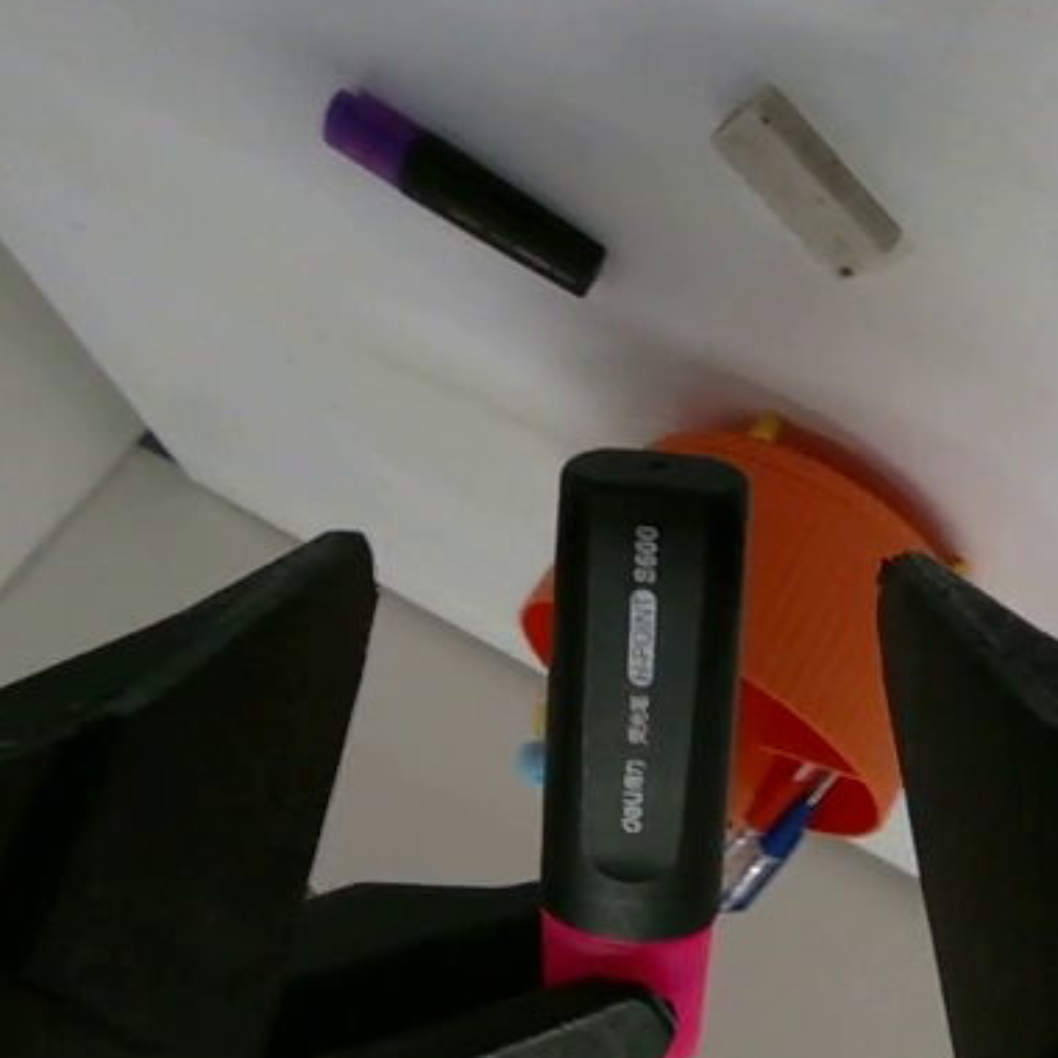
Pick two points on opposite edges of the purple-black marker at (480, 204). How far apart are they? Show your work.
True size ≈ 10.5 cm
Edge pixels: (328, 105), (594, 278)
Apparent size = √((594 − 328)² + (278 − 105)²) = 317 px
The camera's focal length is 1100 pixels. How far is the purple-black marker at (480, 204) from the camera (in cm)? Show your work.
Depth = focal length × true size / apparent size = 1100 × 10.5 / 317 = 36.4 cm
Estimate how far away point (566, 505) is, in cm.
14.2
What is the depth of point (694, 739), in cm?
14.7
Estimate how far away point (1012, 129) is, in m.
0.248
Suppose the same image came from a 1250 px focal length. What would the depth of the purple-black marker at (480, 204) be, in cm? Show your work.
Depth = focal length × true size / apparent size = 1250 × 10.5 / 317 = 41.4 cm
